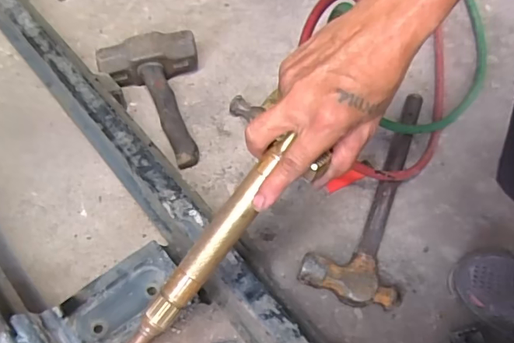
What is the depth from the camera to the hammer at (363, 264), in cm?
63.2
